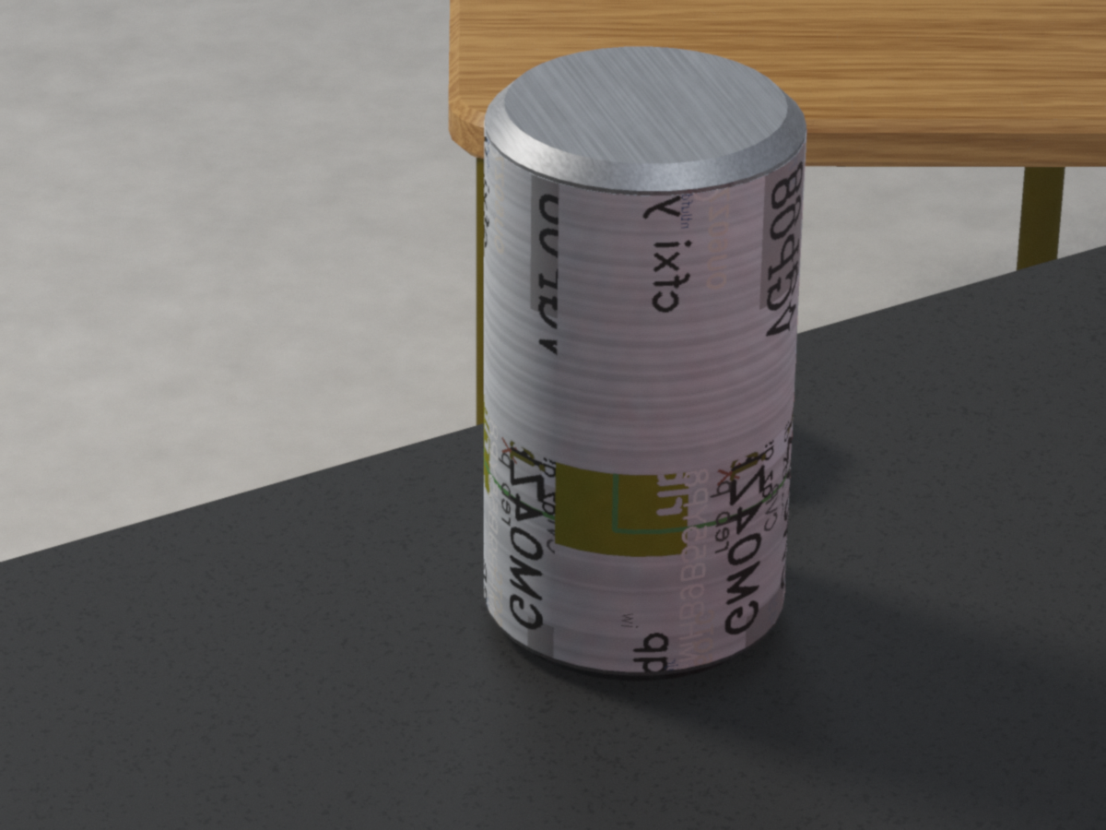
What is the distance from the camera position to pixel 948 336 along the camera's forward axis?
36.14 inches

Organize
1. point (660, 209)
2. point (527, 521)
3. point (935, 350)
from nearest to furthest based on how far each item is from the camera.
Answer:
point (660, 209)
point (527, 521)
point (935, 350)

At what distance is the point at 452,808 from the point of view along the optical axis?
2.421 ft

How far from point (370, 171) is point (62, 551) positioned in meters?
2.260

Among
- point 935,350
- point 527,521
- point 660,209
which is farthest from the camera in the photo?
point 935,350

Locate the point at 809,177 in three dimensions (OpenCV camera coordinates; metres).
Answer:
(0.216, -0.200, 3.068)

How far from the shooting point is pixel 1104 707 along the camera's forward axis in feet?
2.533

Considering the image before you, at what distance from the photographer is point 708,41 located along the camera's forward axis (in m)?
2.164

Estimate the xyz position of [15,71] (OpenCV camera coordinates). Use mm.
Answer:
(-479, -306, 3243)

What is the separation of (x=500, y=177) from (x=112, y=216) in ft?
7.496

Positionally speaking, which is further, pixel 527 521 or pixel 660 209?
pixel 527 521

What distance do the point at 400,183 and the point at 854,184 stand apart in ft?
1.250

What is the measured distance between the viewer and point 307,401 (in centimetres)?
272.1

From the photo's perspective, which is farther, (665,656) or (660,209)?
(665,656)

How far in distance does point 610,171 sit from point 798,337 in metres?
0.205

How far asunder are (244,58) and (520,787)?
2573 mm

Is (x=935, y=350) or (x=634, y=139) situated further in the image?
(x=935, y=350)

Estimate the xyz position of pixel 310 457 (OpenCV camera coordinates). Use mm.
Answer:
(-177, 31, 2648)

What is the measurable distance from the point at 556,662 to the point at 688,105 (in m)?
0.124

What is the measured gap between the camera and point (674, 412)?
743 mm

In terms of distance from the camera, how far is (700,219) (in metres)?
0.723

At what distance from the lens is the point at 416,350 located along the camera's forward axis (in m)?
2.793

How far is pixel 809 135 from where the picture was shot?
2.067 meters
